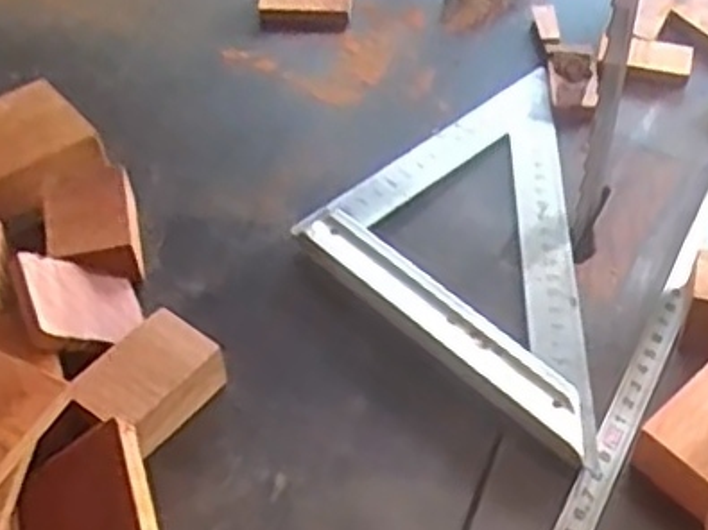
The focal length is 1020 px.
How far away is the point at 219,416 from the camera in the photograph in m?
0.455

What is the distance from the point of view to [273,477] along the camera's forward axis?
0.433 metres

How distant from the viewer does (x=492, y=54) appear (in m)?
0.606

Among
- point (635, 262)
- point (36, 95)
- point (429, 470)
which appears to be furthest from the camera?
point (36, 95)

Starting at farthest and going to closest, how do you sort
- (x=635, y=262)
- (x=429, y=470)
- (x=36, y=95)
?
(x=36, y=95) > (x=635, y=262) > (x=429, y=470)

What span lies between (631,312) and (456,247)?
9.3 centimetres

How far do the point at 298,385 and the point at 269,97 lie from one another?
197mm

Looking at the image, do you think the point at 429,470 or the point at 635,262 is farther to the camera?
the point at 635,262

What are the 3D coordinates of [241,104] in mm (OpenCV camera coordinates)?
(-62, -90, 586)

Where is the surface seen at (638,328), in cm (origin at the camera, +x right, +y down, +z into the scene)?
(13.4, 3.0, 46.8)

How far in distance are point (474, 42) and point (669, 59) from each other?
11.8 centimetres

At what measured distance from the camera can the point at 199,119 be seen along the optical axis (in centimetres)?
57.6

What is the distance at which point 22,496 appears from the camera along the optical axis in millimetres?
406

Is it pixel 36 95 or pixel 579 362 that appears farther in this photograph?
pixel 36 95

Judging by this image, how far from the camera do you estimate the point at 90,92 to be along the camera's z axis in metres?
0.588

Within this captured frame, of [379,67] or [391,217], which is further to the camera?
[379,67]

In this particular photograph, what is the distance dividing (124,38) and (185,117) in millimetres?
76

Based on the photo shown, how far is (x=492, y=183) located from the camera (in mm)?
533

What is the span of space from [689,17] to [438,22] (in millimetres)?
155

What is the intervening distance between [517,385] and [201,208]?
196 millimetres

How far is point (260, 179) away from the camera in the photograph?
546 mm

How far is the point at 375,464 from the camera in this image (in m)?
0.437

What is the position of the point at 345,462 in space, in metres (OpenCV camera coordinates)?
(-0.003, 0.084, 0.438)
